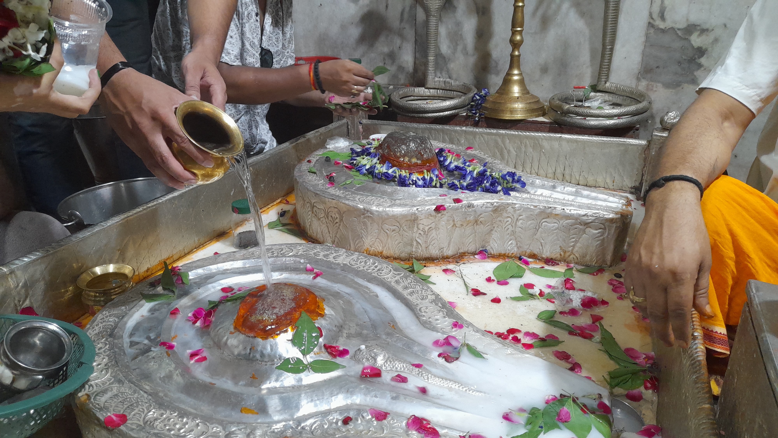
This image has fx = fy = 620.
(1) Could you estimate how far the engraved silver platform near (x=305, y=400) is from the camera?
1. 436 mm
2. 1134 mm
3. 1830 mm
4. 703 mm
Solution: 4.
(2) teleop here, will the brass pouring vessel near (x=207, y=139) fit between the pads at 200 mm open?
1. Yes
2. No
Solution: 1.
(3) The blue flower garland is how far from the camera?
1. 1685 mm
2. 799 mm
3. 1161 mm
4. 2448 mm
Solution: 3.
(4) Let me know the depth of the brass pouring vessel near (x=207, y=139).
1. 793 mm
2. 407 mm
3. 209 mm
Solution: 1.
